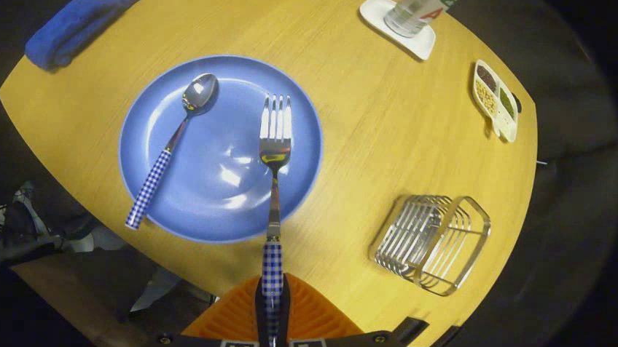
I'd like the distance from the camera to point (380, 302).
10 inches
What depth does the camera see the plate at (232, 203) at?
9 inches
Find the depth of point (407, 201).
10 inches
